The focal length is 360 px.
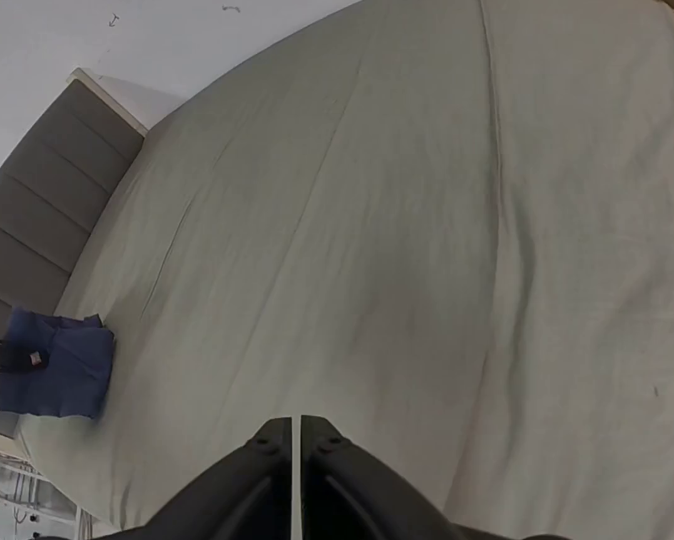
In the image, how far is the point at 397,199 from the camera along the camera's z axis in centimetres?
35.8

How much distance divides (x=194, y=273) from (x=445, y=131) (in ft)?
1.231

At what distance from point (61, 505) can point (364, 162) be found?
1.825 metres

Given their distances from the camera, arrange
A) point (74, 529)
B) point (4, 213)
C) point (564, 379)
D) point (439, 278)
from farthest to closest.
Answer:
point (74, 529) > point (4, 213) > point (439, 278) > point (564, 379)

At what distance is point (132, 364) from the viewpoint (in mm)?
438

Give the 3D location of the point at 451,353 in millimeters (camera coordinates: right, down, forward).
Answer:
(86, 61, 251)

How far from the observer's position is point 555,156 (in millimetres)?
291

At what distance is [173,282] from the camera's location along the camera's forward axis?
1.596ft

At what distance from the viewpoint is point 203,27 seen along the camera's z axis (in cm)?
86.1

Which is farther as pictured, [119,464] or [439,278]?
[119,464]

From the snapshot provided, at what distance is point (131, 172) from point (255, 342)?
36.92 inches

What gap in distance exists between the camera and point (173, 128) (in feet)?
3.140

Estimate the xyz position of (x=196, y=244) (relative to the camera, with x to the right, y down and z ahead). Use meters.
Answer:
(-0.212, -0.039, 0.508)

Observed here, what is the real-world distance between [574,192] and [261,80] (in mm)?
742

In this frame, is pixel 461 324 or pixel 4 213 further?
pixel 4 213

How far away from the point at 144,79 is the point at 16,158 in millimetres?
524

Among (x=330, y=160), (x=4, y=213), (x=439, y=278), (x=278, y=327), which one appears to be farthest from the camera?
(x=4, y=213)

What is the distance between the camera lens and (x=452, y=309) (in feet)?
0.888

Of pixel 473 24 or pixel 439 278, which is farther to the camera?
pixel 473 24

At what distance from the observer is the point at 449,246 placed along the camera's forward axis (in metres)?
0.301

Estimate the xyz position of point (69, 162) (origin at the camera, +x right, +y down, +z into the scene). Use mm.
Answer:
(-819, -343, 858)

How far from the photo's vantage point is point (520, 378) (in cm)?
22.0

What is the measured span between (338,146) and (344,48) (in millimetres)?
337
